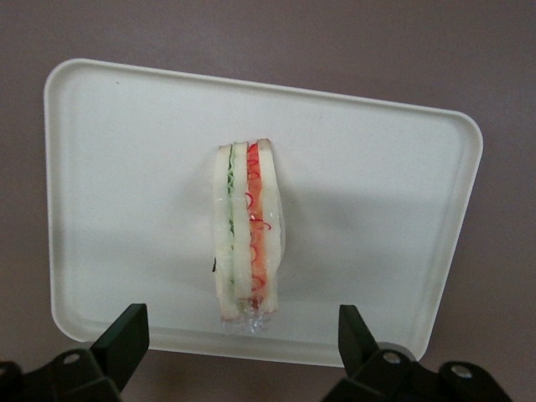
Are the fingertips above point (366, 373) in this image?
yes
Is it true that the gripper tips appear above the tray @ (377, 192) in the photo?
no
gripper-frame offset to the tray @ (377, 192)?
right by 0.112 m, up by 0.041 m and forward by 0.144 m
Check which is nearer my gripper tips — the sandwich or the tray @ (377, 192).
the sandwich
